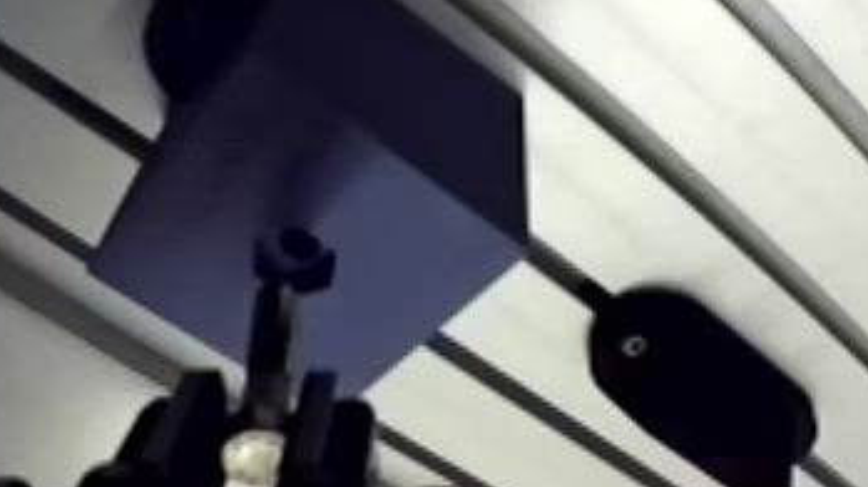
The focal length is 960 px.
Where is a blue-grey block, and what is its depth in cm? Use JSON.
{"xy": [346, 127], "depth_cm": 18.8}
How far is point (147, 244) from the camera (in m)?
0.210
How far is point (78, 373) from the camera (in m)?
0.328
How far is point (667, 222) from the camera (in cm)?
28.1
